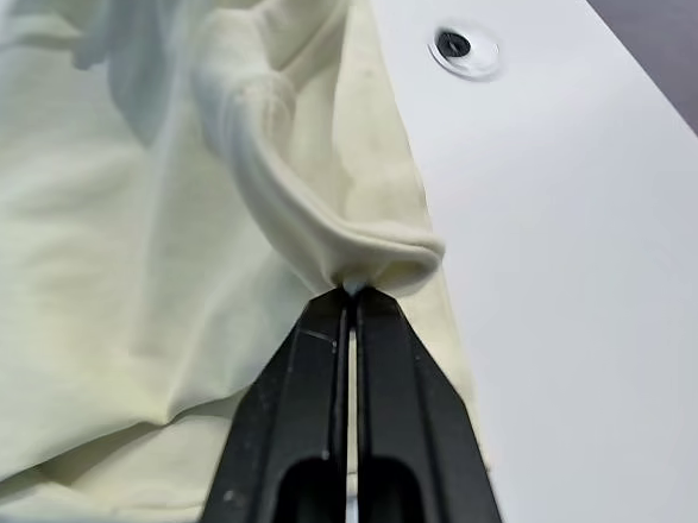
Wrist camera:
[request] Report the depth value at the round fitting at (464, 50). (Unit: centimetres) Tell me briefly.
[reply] The estimated depth of the round fitting at (464, 50) from the camera is 26.1 centimetres.
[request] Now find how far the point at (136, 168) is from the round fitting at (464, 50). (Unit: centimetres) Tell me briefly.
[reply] Going straight from the round fitting at (464, 50) to the point at (136, 168) covers 22.8 centimetres.
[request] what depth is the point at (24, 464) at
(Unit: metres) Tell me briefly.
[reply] The camera is separated from the point at (24, 464) by 0.125 metres.
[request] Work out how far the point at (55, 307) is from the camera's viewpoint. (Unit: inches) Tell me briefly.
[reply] The distance from the camera to the point at (55, 307) is 5.9 inches.
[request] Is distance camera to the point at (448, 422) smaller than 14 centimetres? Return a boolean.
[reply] True
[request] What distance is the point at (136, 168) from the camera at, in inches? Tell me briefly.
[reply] From the viewpoint of this photo, the point at (136, 168) is 7.1 inches away.
